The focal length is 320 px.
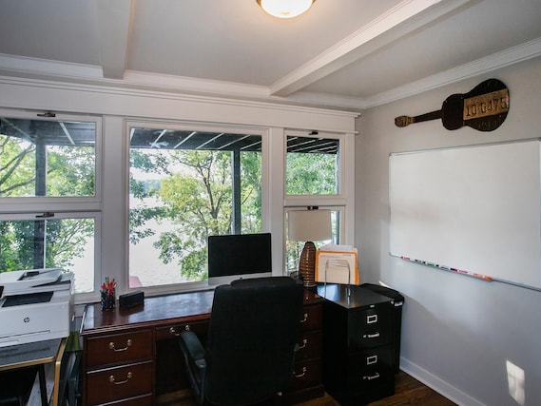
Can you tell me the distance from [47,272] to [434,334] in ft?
9.18

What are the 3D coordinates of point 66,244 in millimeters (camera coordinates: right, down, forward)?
(-1472, 301, 2220)

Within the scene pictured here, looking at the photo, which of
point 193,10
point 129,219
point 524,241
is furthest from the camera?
point 129,219

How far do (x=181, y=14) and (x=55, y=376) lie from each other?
1.89 meters

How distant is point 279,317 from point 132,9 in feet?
5.33

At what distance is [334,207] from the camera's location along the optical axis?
3.15m

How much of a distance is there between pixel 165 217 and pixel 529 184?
2.48m

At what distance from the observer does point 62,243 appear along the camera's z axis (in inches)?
87.0

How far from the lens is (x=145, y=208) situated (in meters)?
2.47

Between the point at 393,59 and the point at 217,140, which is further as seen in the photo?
the point at 217,140

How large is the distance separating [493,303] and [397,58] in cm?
174

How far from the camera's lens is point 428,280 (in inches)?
102

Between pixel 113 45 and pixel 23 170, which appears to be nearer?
pixel 113 45

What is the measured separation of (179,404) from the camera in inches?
88.9

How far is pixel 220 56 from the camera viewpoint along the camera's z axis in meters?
2.01

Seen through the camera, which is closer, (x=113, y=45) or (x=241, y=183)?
(x=113, y=45)

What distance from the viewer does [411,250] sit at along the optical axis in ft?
8.89

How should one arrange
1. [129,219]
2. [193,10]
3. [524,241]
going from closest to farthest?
[193,10], [524,241], [129,219]

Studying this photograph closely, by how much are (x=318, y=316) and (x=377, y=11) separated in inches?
77.3

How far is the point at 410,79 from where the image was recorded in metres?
2.55

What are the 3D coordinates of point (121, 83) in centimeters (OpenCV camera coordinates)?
(-105, -84, 219)

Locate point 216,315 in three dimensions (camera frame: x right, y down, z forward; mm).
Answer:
(-259, 532, 1495)

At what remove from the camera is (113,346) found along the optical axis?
181cm
